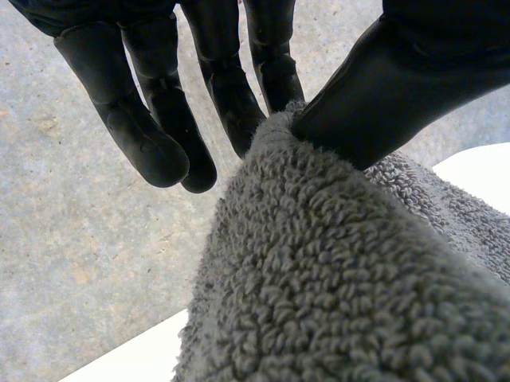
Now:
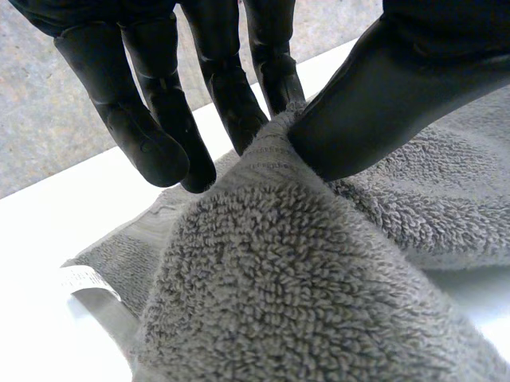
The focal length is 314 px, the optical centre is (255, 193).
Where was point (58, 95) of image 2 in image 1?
[121, 273]
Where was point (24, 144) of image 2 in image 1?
[85, 323]
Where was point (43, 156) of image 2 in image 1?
[101, 333]
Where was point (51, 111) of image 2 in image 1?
[113, 288]
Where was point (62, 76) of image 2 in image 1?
[126, 255]
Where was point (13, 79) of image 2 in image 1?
[85, 263]
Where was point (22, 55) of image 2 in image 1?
[95, 242]
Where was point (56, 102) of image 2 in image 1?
[118, 279]
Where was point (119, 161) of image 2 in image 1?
[169, 342]
